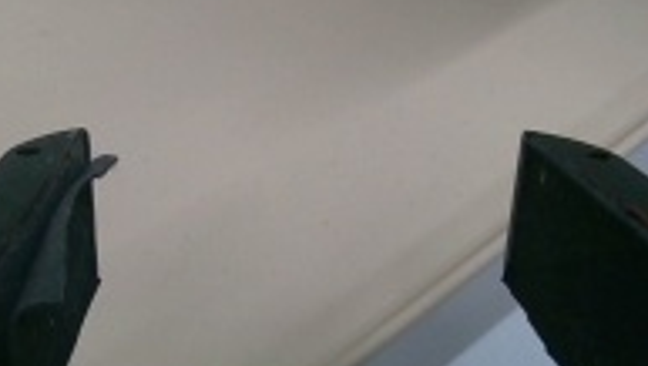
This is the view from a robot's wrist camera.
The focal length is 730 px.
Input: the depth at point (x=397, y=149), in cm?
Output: Roughly 21.5cm.
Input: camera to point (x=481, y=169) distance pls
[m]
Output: 0.214m, roughly.
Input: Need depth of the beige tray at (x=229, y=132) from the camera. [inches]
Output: 8.5in.
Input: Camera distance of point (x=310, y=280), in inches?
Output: The depth is 7.6in.
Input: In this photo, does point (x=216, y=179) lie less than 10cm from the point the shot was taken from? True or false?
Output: False
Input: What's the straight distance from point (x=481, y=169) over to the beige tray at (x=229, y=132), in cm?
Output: They're about 7.3cm apart.
